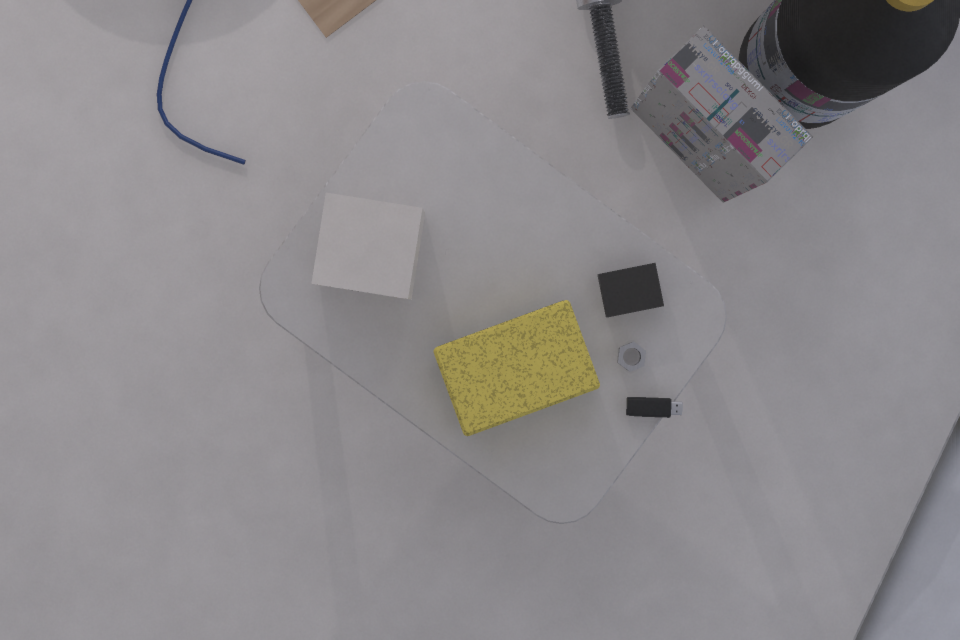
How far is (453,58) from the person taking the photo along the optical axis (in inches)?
46.97

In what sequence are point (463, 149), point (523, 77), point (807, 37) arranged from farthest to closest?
point (523, 77), point (463, 149), point (807, 37)

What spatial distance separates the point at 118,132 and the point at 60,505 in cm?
25.6

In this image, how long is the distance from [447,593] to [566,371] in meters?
0.233

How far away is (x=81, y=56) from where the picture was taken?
3.914 ft

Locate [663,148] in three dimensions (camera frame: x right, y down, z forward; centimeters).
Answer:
(12.5, -11.6, 119.3)

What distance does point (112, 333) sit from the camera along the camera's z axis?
119.4 cm

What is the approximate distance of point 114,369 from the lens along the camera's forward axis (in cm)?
119.4

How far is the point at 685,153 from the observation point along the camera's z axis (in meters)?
1.157

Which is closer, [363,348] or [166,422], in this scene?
[363,348]

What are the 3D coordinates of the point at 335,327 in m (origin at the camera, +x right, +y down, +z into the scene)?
(-0.088, 0.005, 1.071)

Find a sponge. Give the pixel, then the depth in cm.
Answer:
[516,368], 103.6 cm

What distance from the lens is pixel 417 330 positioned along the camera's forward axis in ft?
3.514

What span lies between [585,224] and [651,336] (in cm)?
7.9

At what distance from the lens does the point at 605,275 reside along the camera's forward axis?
3.468ft

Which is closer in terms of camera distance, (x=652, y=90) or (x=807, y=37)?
(x=807, y=37)

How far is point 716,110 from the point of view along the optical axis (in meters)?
1.009

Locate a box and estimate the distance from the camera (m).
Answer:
(719, 118), 1.009 m

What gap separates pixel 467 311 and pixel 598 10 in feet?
0.790
